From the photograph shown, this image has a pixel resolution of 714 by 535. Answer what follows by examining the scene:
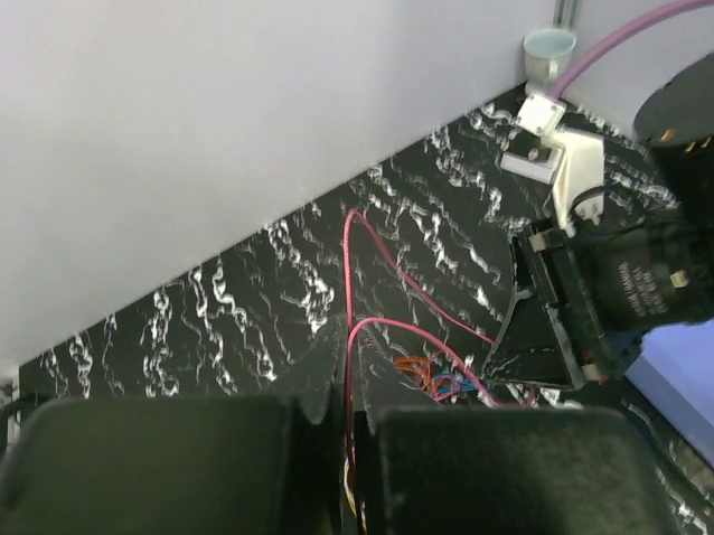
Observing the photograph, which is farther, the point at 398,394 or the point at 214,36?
the point at 214,36

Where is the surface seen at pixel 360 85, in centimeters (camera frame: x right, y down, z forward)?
(0.6, -29.0, 69.7)

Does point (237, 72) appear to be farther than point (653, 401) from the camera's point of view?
Yes

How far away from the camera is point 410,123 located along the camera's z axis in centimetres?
80.3

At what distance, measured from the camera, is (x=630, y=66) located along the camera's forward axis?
727mm

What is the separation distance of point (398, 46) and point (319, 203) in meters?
0.293

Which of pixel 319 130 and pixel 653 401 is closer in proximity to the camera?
pixel 653 401

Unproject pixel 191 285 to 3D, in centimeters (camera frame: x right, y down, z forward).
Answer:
(-29.1, 3.3, 76.8)

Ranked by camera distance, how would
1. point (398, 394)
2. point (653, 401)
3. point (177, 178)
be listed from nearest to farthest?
1. point (398, 394)
2. point (653, 401)
3. point (177, 178)

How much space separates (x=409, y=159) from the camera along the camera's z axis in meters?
0.818

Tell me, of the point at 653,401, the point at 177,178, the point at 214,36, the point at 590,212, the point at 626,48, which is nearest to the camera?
the point at 590,212

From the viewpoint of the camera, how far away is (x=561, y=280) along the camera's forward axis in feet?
0.826

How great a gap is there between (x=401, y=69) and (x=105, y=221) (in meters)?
0.517

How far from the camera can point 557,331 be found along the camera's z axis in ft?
0.847

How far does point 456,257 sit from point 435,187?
0.153 metres

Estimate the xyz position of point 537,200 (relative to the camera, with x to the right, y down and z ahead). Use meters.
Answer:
(0.292, -0.108, 0.702)

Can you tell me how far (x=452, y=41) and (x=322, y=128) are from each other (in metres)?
0.260

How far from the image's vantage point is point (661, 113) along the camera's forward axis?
179 millimetres

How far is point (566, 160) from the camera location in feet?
0.830

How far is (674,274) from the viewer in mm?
216

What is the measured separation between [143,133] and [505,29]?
61.8cm

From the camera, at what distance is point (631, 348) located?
259mm

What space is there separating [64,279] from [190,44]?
41.4 cm
